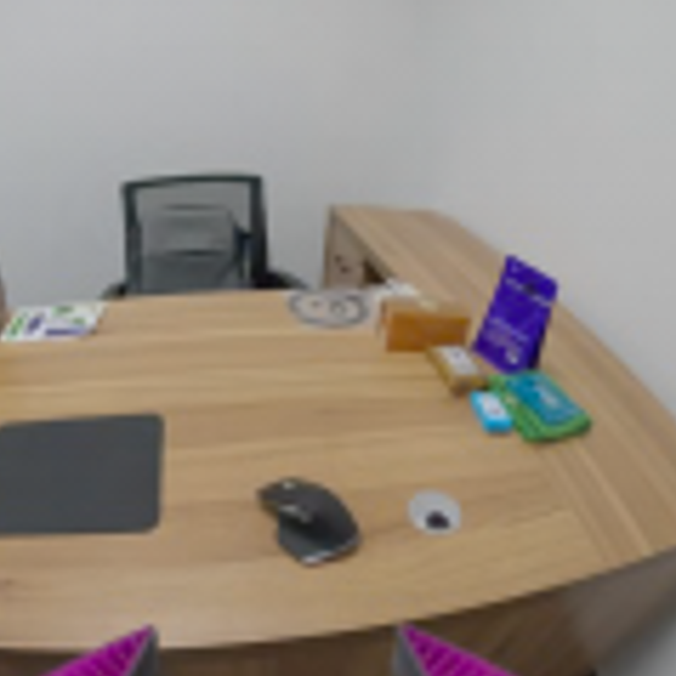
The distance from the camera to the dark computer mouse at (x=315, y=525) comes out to 19.1 in.
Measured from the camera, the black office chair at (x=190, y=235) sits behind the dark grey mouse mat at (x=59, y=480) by 32.0 in.
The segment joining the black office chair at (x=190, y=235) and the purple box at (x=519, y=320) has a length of 35.7 in.
